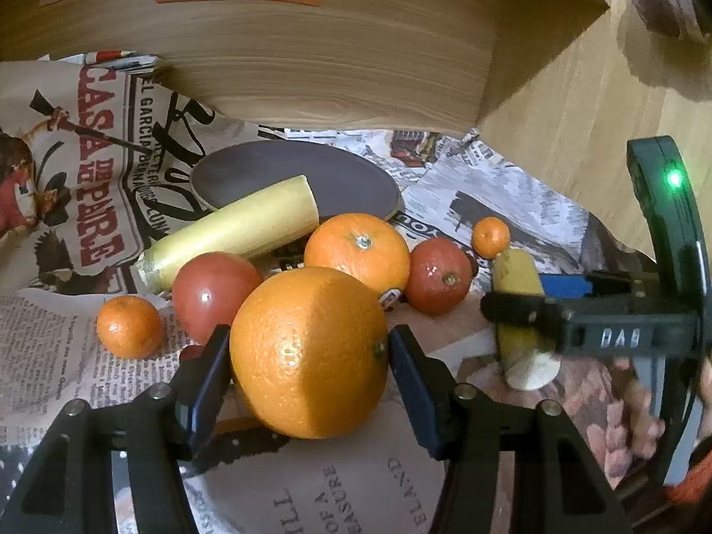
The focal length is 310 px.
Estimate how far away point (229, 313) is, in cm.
13.1
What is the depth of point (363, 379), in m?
0.093
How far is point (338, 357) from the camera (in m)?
0.090
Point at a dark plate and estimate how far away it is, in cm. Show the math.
Location: (347, 183)
Edge pixels: (193, 168), (398, 189)
Span in the image = √((398 − 193)² + (189 − 168)²) = 206 px
Physical span ≈ 19.8 cm
Distance = focal length × physical span ÷ span in the image = 310 × 19.8 ÷ 206 = 29.8 cm
